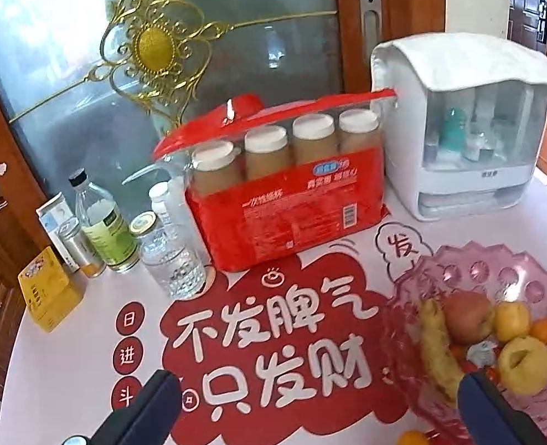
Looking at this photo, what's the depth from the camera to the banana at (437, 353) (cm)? 31.0
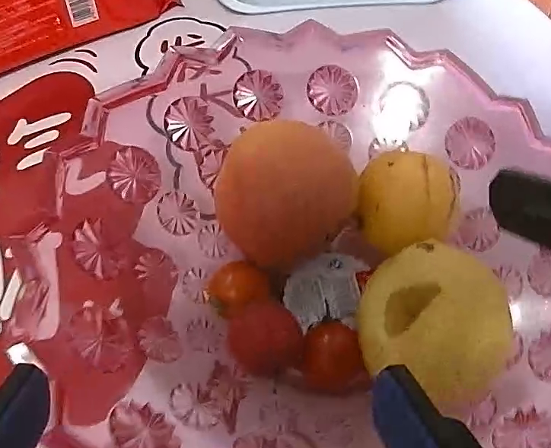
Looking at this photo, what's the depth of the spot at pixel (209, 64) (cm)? 24.1
